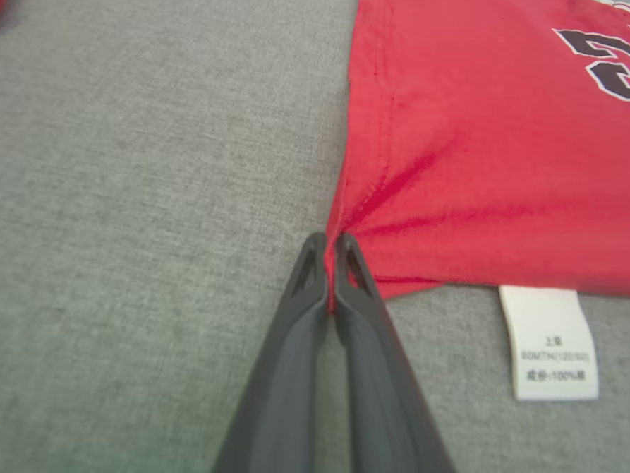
Who is nearer to the camera, the spot at x=87, y=42 or the spot at x=534, y=387?
Answer:
The spot at x=534, y=387.
Out of the spot at x=225, y=303 and the spot at x=187, y=140, which is closer in?
Answer:
The spot at x=225, y=303.
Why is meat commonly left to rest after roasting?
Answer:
Resting allows the juices to redistribute, so that less liquid is lost when the meat is carved.
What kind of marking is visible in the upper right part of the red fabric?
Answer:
Black characters with a pale outline
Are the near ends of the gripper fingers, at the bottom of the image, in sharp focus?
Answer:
No, they appear blurred.
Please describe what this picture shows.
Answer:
A dark two-fingered gripper is holding the edge of a red garment that lies on a grey fabric surface, with a white label protruding from beneath it.
Tell me how far into the scene the care label at x=550, y=343 sits, measured from the camera.
Answer:
0.093 m.
